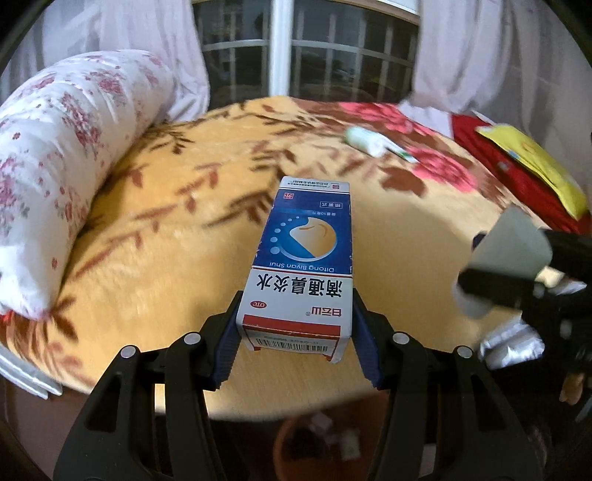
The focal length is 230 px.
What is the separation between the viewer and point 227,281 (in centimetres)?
17.7

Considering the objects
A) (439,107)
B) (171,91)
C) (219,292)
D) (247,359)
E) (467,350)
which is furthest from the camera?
(439,107)

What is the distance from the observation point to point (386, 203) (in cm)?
30.7

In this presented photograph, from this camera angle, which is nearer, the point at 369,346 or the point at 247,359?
the point at 369,346

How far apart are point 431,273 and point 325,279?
0.140 meters

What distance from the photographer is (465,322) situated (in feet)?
0.517

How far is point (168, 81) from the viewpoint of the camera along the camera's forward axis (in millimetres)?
422

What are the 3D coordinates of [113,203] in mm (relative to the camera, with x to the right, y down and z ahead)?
(-287, -58, 266)

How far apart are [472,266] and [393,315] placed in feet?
0.281

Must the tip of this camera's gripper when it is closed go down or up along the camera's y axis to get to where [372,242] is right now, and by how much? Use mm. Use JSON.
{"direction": "up", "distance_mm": 32}

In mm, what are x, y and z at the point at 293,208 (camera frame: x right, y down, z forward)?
(-2, -20, 139)

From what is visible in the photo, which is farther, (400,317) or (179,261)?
(179,261)

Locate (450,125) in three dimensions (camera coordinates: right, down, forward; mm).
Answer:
(496, -372, 546)

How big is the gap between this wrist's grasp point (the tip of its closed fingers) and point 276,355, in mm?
49

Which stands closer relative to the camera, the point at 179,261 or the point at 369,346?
the point at 369,346

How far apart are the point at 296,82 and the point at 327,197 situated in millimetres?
726

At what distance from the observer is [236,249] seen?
0.206 m

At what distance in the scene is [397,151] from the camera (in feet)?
1.356

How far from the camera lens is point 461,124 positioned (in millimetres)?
525

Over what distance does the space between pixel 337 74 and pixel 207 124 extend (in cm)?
50.3

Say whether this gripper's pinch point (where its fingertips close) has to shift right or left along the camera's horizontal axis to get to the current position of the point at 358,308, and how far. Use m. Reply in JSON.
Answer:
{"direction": "right", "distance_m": 0.027}

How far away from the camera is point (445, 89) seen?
47.9 cm

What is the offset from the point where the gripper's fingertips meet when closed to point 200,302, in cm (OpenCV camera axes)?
(-7.4, 1.3, 2.9)

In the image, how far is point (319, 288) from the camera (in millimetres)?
102

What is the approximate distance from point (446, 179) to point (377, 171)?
16.7cm

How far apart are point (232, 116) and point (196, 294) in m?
0.502

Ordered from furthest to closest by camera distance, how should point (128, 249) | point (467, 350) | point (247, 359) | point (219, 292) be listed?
1. point (128, 249)
2. point (219, 292)
3. point (247, 359)
4. point (467, 350)
